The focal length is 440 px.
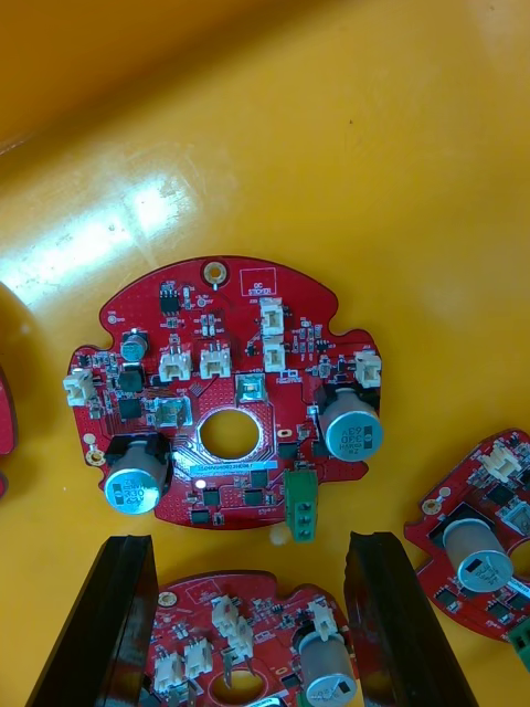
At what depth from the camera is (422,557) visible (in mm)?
149

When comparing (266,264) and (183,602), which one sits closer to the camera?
(266,264)

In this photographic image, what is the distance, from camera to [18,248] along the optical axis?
128 mm

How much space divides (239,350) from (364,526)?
0.077 metres

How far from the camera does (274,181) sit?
0.125 metres

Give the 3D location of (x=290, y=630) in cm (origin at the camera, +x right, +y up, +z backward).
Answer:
(1.2, -9.6, -14.4)

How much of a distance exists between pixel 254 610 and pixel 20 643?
0.090 m

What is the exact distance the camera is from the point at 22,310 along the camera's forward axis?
0.131 m

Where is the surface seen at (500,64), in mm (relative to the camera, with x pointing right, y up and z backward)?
(69, 78, -121)

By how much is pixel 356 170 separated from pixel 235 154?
35 millimetres

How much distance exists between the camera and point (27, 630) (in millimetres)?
155

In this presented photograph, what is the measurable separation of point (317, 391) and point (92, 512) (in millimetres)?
86

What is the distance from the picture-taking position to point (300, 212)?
0.127m

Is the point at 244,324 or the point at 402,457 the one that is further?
the point at 402,457

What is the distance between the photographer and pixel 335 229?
12.8cm

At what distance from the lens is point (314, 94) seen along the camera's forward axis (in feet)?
0.399

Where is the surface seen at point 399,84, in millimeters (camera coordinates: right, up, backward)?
(41, 73, -121)

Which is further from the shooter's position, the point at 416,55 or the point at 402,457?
the point at 402,457

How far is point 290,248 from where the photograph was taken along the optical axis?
0.422 ft

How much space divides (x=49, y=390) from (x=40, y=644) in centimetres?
9.8

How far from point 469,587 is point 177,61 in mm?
174
